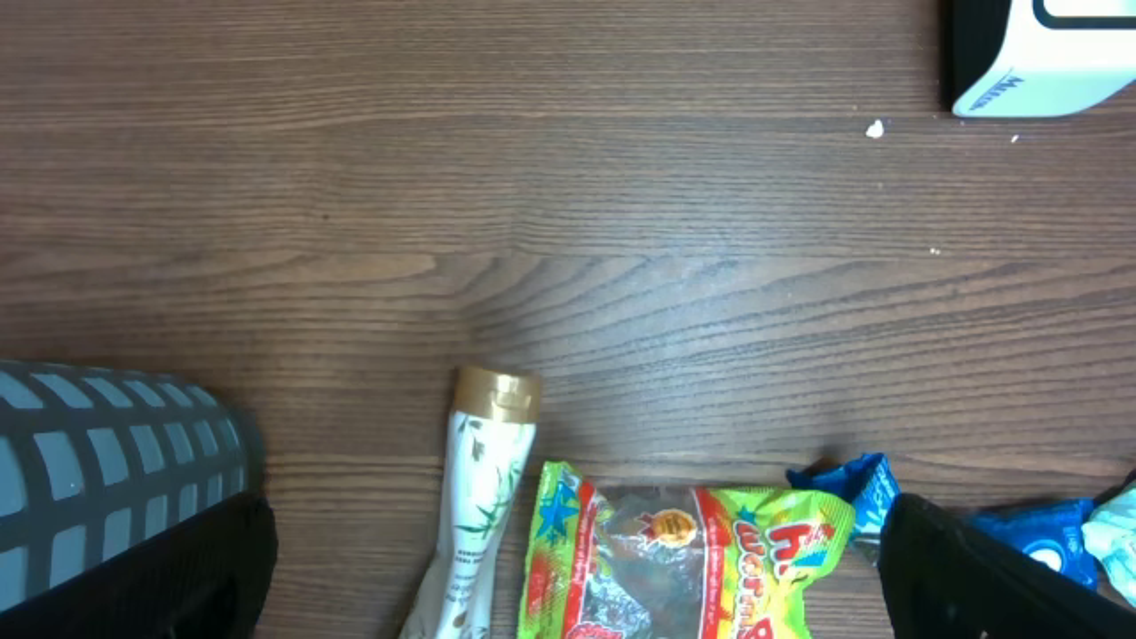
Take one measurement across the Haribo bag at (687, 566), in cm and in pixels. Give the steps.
Real span ~ 15.6 cm
Opposite edges: (529, 549), (811, 580)
Apparent span = sqrt((811 - 529)**2 + (580 - 549)**2) = 284 px
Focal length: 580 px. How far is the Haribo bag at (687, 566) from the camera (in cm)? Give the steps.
Distance = focal length * real span / apparent span = 580 * 15.6 / 284 = 31.9 cm
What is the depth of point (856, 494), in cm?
31.1
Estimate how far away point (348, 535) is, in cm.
34.5
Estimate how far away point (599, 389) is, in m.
0.353
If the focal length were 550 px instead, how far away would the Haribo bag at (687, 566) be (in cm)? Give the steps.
Distance = focal length * real span / apparent span = 550 * 15.6 / 284 = 30.2 cm
